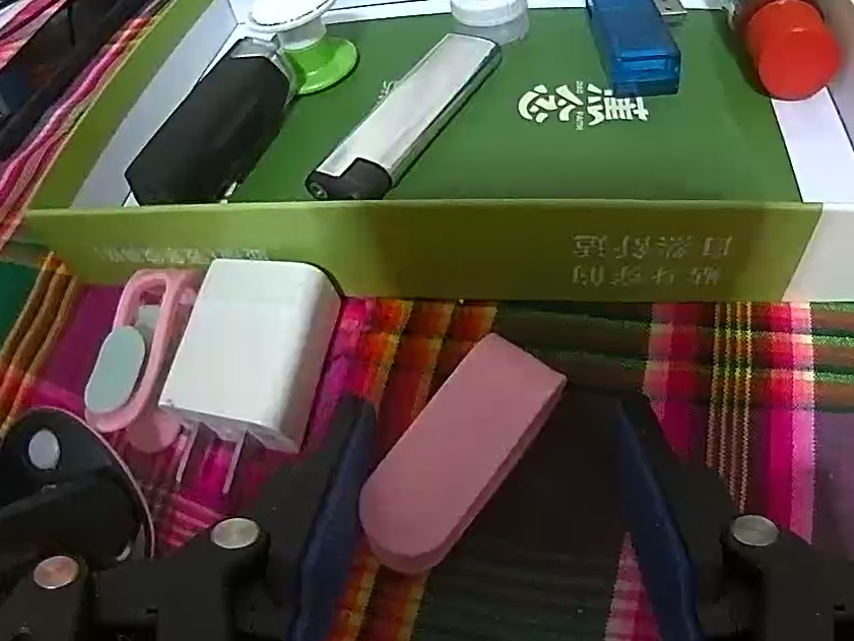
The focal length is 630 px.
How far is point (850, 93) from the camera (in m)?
0.16
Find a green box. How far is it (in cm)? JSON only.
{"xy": [452, 244], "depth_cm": 13.3}
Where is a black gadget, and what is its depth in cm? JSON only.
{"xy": [46, 467], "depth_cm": 11.0}
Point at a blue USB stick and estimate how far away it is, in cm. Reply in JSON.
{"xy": [630, 46], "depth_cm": 18.0}
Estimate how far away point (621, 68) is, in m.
0.18
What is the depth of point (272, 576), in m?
0.07
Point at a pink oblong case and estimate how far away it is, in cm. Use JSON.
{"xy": [462, 467], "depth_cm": 10.6}
